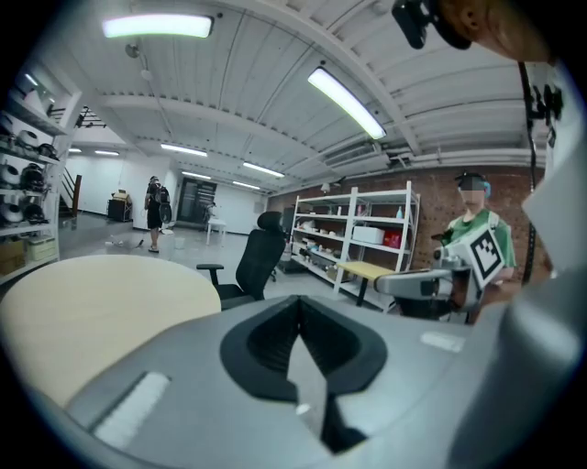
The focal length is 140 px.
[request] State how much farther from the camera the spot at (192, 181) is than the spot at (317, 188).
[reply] 62 cm
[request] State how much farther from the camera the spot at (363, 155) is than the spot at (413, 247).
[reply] 32 cm
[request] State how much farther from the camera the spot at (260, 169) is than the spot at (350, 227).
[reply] 117 cm
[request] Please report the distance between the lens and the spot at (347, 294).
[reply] 219 cm
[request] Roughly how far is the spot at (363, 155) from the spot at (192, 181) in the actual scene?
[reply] 594 cm
